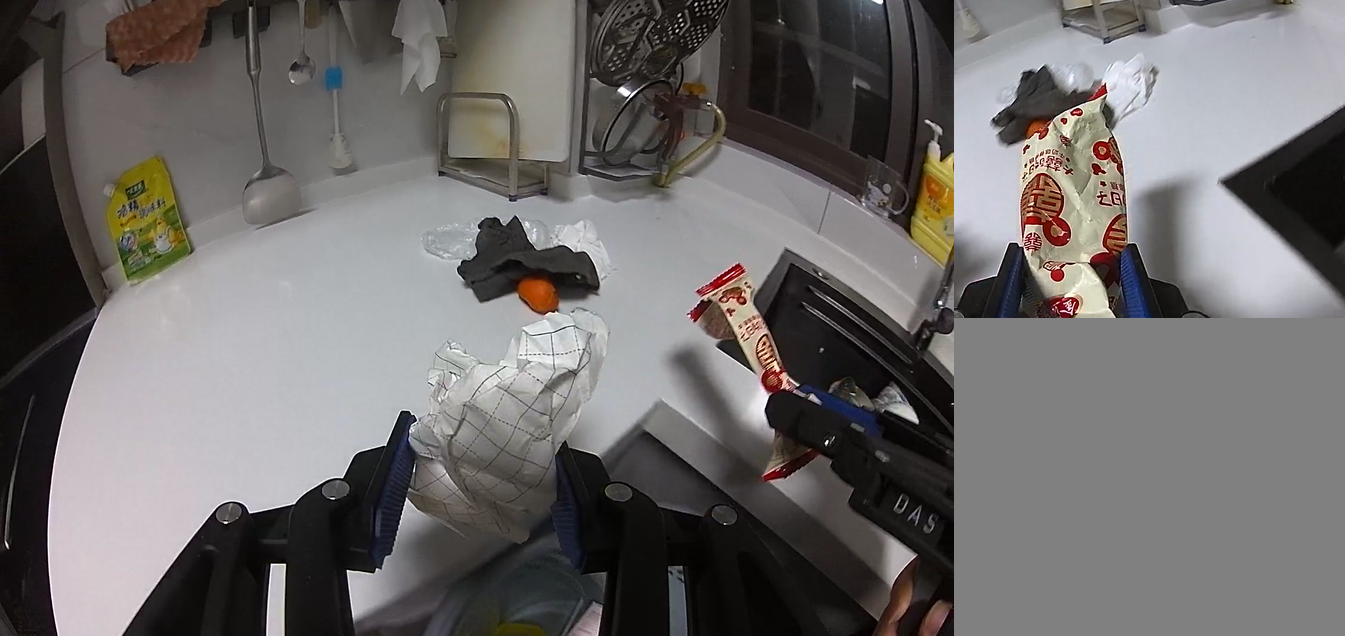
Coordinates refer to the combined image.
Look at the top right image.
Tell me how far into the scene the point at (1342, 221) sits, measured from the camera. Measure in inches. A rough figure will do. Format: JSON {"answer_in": 8}
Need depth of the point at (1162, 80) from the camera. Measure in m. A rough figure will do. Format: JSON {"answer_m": 0.40}
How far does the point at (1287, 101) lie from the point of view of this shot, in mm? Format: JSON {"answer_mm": 327}
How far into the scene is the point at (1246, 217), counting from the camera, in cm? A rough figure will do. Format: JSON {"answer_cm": 22}
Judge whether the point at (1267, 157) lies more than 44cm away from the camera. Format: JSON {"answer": false}
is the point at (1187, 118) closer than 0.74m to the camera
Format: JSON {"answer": true}
